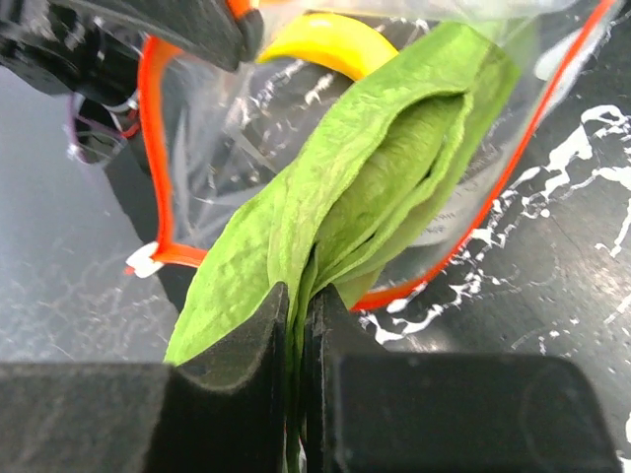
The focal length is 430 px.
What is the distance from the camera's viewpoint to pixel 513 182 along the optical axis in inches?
10.65

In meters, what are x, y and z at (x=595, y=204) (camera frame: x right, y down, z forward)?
(0.167, -0.019, 0.249)

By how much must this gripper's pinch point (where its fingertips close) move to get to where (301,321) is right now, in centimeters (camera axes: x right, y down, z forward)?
(0.1, 0.5, -3.2)

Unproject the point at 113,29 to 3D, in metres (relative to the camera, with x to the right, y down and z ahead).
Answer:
(-0.182, -0.187, 0.389)

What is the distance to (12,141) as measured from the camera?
52.3 centimetres

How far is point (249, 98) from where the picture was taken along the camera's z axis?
0.36 metres

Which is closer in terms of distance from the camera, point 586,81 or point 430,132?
point 430,132

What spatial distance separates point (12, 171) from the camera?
51.5 centimetres

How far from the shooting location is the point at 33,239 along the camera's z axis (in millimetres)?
479

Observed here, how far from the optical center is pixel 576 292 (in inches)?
9.71

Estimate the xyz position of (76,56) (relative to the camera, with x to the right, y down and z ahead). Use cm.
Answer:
(-18.4, -13.8, 33.2)

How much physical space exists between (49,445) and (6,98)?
658 mm

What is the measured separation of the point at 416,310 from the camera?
28.6 cm

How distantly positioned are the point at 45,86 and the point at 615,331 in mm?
448

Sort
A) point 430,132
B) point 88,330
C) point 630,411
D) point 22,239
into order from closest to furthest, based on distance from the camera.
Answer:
point 430,132 < point 630,411 < point 88,330 < point 22,239

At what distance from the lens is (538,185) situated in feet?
0.86

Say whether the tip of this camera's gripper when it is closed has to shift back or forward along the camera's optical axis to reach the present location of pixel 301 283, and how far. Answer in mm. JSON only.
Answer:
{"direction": "back", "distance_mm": 27}

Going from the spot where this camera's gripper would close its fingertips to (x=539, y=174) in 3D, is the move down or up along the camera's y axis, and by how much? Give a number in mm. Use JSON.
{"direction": "up", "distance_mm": 57}

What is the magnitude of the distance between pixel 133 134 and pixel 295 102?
18.6 cm

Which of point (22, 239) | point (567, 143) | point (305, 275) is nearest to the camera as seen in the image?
point (305, 275)

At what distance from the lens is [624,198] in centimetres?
24.2

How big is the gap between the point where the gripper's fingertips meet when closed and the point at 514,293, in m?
0.17

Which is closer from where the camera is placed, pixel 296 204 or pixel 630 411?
pixel 296 204

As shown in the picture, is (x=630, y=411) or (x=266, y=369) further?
(x=630, y=411)

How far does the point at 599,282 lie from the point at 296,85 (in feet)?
0.82

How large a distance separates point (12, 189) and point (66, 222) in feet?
0.38

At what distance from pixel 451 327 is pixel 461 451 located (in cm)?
26.0
